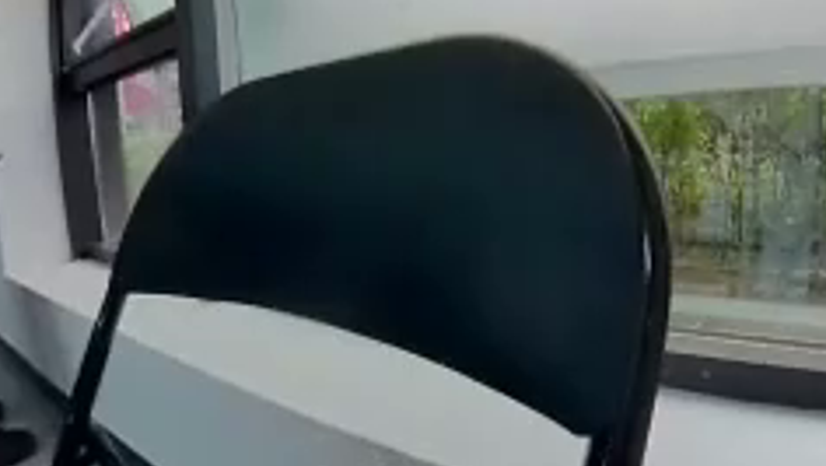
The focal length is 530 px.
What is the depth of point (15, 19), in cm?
152.1
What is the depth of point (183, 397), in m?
0.844
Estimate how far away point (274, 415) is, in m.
0.682
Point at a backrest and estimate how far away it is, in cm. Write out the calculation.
Position in the image: (453, 201)
Opposite edges: (381, 340), (463, 39)
Size in the image = sqrt((463 - 381)^2 + (340 - 39)^2) = 312 px
True size ≈ 16.4 cm
Distance = focal length * true size / size in the image = 530 * 16.4 / 312 = 27.9 cm
